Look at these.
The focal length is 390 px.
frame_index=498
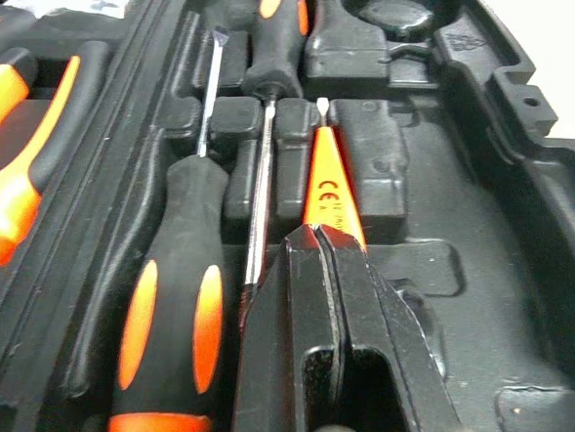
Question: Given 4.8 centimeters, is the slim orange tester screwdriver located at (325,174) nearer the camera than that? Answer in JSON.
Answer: {"estimate": false}

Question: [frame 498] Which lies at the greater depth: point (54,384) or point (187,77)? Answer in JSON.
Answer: {"estimate": "point (187,77)"}

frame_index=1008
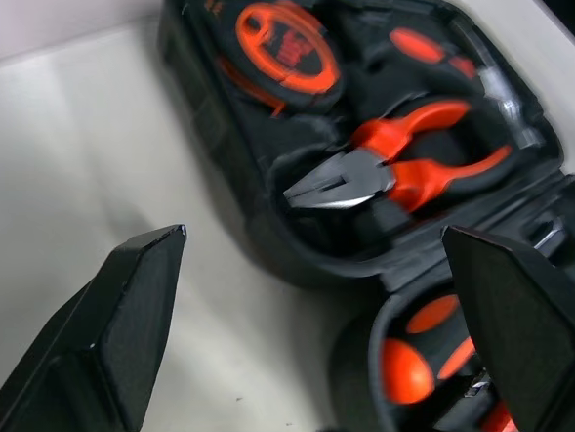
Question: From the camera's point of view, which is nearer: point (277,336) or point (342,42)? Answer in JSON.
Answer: {"estimate": "point (277,336)"}

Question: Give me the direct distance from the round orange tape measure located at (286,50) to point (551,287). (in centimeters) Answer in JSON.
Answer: {"estimate_cm": 12.6}

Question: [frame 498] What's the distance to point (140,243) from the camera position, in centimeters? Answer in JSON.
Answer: {"estimate_cm": 10.1}

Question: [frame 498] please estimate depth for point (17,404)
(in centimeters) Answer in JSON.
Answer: {"estimate_cm": 7.0}

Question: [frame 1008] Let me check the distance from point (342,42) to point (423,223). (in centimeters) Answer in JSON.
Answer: {"estimate_cm": 9.6}

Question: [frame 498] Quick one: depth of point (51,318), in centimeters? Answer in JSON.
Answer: {"estimate_cm": 8.0}

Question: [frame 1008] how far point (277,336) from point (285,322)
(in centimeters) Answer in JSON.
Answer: {"estimate_cm": 0.6}

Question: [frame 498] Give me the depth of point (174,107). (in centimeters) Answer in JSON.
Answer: {"estimate_cm": 13.0}

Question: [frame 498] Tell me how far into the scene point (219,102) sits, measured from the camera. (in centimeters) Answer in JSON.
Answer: {"estimate_cm": 13.5}

